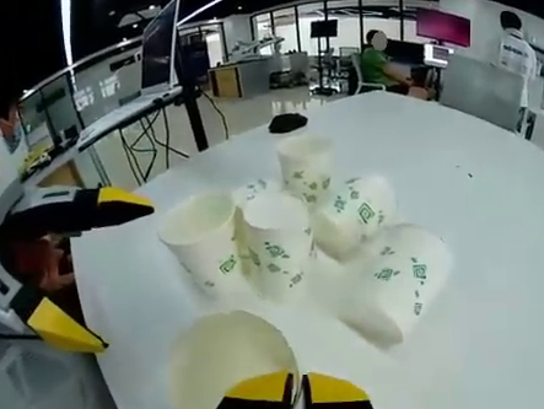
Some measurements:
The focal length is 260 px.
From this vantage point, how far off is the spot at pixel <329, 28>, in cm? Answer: 345.3
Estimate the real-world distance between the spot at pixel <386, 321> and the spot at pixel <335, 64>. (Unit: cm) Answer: 508.0
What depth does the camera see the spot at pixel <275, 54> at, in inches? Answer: 173.4
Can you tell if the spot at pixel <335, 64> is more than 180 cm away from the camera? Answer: yes
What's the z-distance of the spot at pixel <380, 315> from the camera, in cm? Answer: 16.2
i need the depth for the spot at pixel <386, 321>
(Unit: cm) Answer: 15.9
